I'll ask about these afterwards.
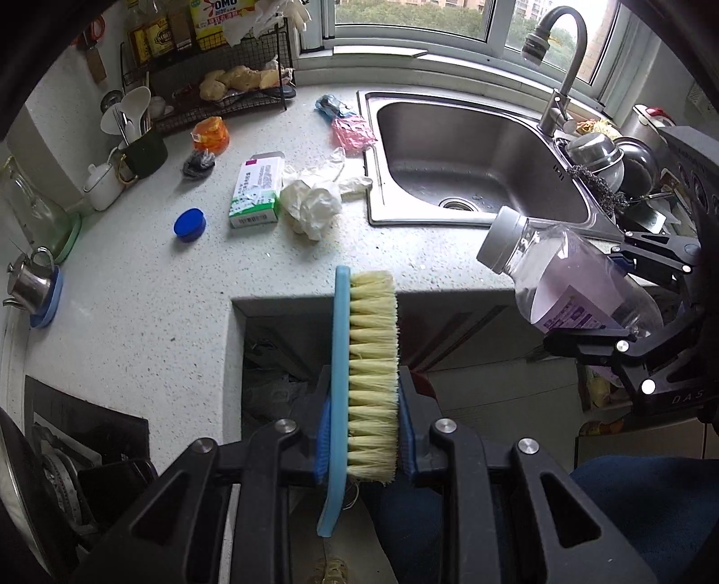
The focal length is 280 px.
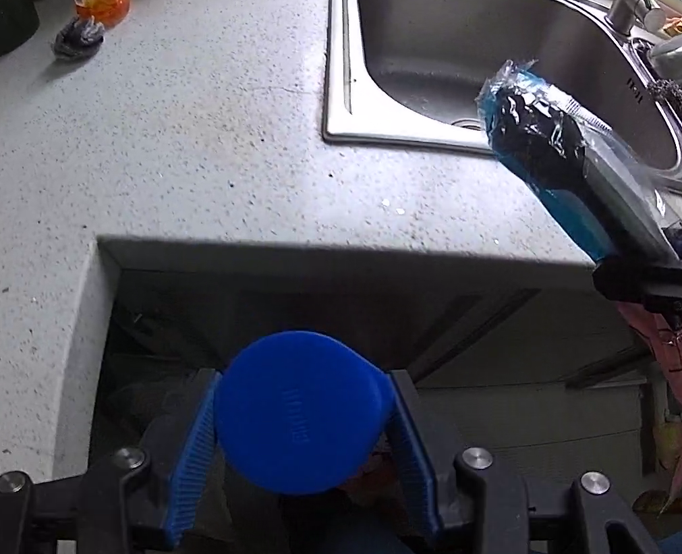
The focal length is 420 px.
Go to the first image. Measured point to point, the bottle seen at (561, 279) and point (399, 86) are 0.640 meters apart.
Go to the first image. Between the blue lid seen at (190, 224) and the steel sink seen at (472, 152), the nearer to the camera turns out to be the blue lid.
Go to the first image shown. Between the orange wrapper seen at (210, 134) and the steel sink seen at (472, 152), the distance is 0.601 meters.
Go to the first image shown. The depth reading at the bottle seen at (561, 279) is 0.108 meters.
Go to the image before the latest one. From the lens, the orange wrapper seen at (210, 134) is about 0.340 meters away.
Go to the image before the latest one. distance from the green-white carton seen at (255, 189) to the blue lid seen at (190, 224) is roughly 0.097 meters
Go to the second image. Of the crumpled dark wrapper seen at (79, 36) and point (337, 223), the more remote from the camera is the crumpled dark wrapper seen at (79, 36).
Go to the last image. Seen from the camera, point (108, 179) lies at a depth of 0.258 meters.
